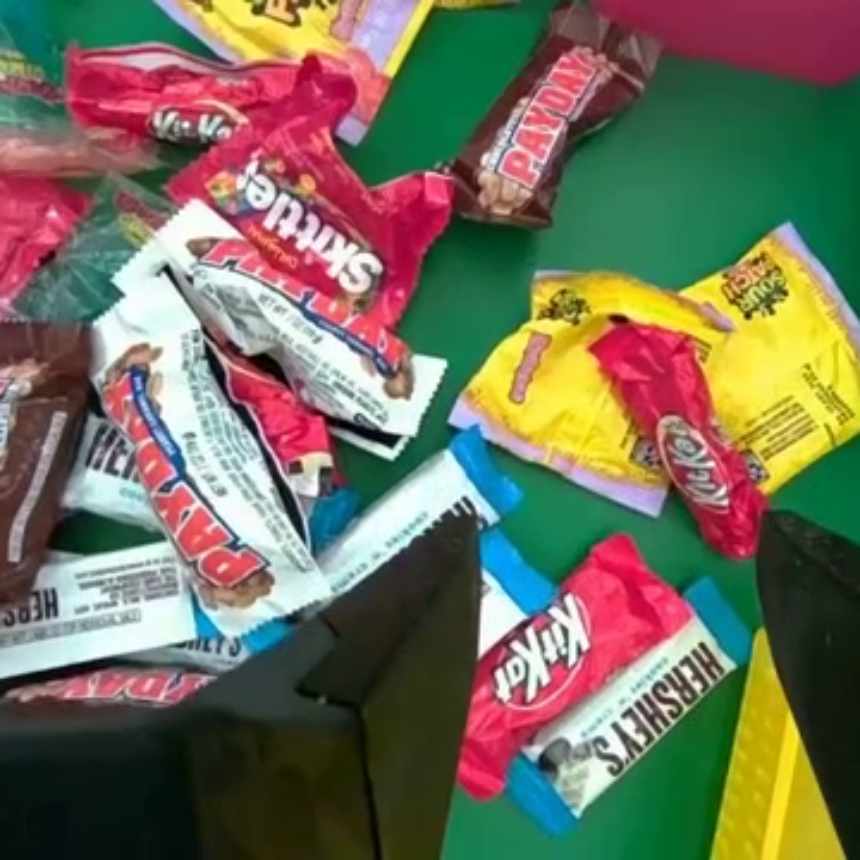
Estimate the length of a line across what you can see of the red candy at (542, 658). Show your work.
Physical span ≈ 3.0 cm
Opposite edges: (516, 629), (582, 702)
Span in pixels = √((582 - 516)² + (702 - 629)²) = 98 px
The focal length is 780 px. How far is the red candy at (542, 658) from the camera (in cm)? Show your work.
Distance from the camera = focal length × physical span / span in pixels = 780 × 3.0 / 98 = 23.9 cm
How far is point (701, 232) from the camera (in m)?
0.29
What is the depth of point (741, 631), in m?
0.27
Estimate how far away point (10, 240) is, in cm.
24.2
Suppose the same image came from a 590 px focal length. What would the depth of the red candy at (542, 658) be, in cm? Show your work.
Distance from the camera = focal length × physical span / span in pixels = 590 × 3.0 / 98 = 18.1 cm
